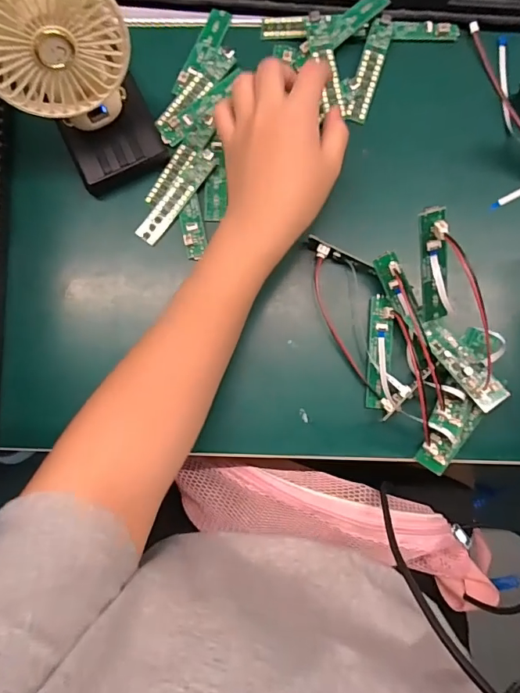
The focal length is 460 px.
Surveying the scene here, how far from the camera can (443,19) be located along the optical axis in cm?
36.4

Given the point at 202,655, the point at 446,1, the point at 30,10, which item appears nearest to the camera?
the point at 202,655

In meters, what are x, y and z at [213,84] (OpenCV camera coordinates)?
(-0.038, -0.209, 0.363)

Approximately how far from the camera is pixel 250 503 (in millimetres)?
382

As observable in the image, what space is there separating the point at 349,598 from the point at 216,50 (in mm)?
440

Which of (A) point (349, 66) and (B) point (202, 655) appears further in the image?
(A) point (349, 66)

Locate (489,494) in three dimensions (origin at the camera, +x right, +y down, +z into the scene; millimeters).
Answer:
(257, 166, 516)

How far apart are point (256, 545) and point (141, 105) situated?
1.185 ft

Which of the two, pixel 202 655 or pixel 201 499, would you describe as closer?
pixel 202 655

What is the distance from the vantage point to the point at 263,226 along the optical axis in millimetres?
291

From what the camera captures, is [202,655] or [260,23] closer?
[202,655]

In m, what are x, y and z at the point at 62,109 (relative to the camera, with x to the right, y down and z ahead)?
(-0.132, -0.158, 0.301)

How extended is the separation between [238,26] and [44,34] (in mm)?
176

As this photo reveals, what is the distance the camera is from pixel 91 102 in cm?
30.5

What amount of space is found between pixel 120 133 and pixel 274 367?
214 mm

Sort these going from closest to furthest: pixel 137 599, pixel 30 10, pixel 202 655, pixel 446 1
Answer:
pixel 202 655 < pixel 137 599 < pixel 30 10 < pixel 446 1

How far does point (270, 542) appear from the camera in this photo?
37.4cm

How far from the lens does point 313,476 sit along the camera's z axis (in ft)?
1.263

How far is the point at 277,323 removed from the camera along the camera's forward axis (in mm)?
348

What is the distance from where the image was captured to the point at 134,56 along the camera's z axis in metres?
0.360

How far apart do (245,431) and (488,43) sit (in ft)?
1.196

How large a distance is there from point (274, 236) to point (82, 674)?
0.248 meters

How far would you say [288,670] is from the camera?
22.8cm
